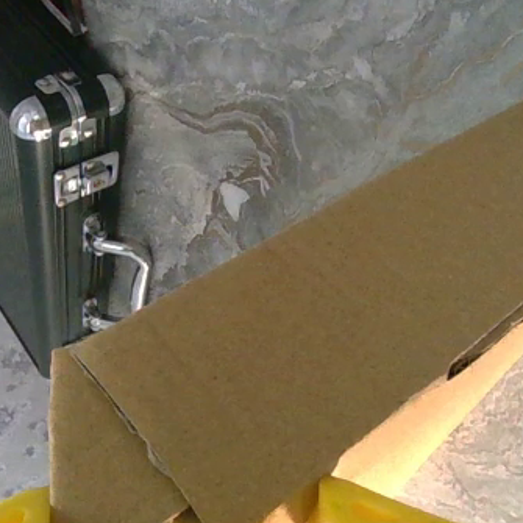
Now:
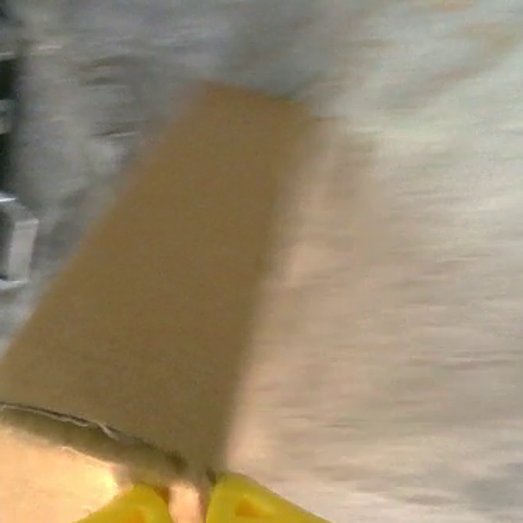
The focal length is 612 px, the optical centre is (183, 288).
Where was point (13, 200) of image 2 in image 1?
[125, 247]
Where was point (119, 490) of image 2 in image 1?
moved
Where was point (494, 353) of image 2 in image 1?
out of view
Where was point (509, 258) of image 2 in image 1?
out of view
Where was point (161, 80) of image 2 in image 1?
[294, 123]
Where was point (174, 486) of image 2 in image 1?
moved
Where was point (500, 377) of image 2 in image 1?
out of view
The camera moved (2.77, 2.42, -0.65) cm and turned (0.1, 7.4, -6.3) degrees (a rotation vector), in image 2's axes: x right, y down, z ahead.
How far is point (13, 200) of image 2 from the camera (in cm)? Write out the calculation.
Match in image 1: (125, 247)
Lens distortion: small
With the camera's turn undone = (125, 247) rotated by (-0.1, -7.4, 6.3) degrees = (49, 237)
Parallax in y = 237 − 200 = 37 px
Pixels from centre = 237 − 288 = -51 px
Depth = (focal length × move down − pixels from centre × move ahead) / parallax = (612 × 2.42 − (-51) × (-0.65)) / 37 = (1481.04 − 33.15) / 37 = 1447.89 / 37 = 39.1 cm
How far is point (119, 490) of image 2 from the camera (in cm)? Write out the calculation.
Match in image 1: it moved, so can't triangulate
Depth ≈ 8.9 cm
